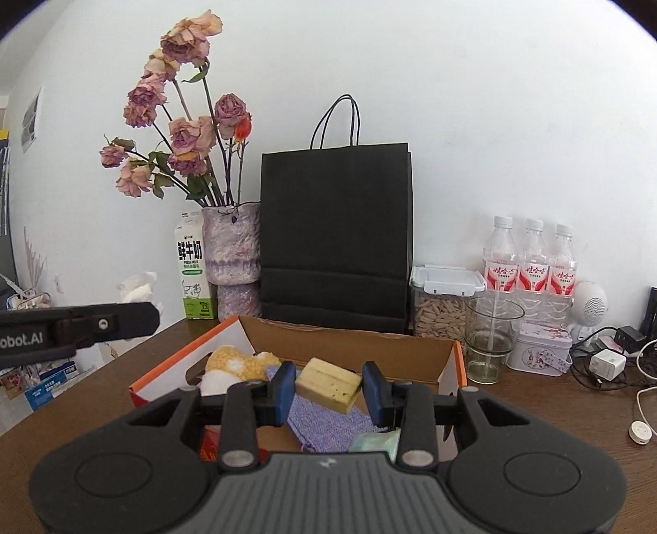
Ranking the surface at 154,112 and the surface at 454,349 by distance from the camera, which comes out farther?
surface at 154,112
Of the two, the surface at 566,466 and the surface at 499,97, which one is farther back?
surface at 499,97
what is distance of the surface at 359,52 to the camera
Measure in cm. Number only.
44.6
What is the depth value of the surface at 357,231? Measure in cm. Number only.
45.0
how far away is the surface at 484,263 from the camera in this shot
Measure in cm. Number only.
46.2
